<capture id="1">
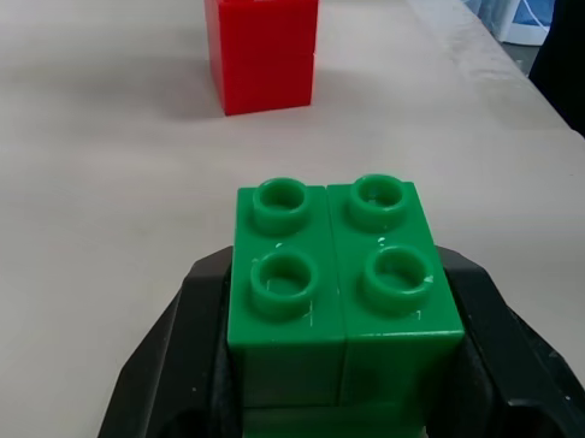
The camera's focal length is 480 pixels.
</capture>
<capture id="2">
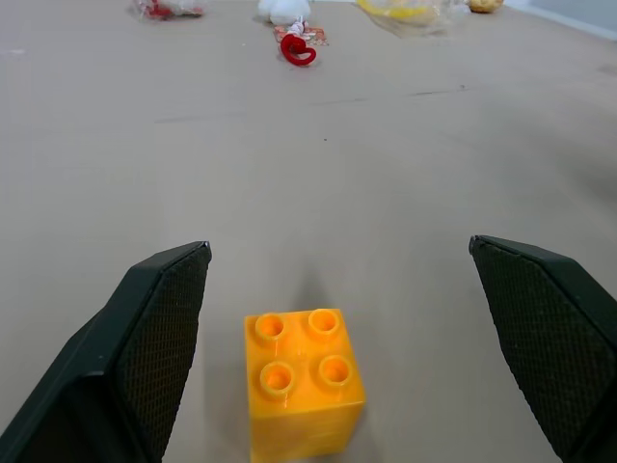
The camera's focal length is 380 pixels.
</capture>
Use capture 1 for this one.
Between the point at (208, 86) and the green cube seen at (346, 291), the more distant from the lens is the point at (208, 86).
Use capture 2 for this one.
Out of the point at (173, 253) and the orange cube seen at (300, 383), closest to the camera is the point at (173, 253).
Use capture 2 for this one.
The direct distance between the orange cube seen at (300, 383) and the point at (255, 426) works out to 1.8 cm.
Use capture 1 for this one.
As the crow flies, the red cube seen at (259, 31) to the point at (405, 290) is 10.9 cm.
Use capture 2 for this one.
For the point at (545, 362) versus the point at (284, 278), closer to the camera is the point at (545, 362).
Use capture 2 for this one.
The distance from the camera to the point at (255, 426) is 11.1 cm.
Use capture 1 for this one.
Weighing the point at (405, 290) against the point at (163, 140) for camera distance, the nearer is the point at (405, 290).
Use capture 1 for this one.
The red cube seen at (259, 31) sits 14.8 cm from the camera.
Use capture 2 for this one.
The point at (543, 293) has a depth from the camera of 7.2 cm.
